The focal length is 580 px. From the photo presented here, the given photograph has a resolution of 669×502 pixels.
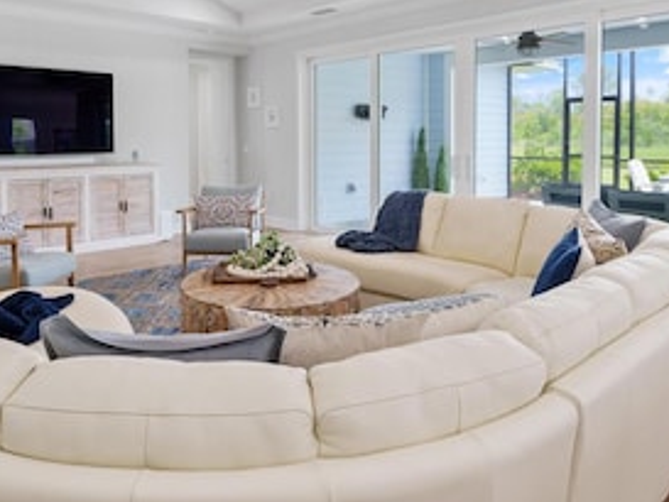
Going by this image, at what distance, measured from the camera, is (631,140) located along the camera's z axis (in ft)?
15.1

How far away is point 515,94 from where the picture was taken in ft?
17.3

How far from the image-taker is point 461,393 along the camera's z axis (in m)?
1.16

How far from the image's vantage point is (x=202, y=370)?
1.09 meters

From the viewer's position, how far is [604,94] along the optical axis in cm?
459

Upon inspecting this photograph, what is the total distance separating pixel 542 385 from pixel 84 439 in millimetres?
909

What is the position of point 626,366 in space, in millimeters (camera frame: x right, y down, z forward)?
(704, 261, 1518)

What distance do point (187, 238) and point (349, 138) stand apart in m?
2.80

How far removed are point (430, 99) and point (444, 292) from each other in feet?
10.4

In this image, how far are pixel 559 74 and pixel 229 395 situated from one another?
4755mm

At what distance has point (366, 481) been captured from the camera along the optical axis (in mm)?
1004

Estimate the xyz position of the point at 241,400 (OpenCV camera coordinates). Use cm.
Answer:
(-16, 24, 103)

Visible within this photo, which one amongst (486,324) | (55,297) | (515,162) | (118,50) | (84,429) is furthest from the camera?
(118,50)

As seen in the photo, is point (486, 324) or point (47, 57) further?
point (47, 57)

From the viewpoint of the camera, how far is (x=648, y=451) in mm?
1792

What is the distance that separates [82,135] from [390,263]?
13.8 ft

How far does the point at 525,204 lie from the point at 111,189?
4.44 meters

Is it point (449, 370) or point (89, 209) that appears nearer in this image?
point (449, 370)

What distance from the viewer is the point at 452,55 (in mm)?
5568

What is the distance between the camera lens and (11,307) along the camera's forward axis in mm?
2627

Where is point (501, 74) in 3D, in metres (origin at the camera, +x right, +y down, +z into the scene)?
(1.54, -1.69, 5.35)

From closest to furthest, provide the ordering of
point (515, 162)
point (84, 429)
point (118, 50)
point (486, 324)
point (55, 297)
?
point (84, 429) < point (486, 324) < point (55, 297) < point (515, 162) < point (118, 50)

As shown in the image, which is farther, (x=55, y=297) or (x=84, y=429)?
(x=55, y=297)
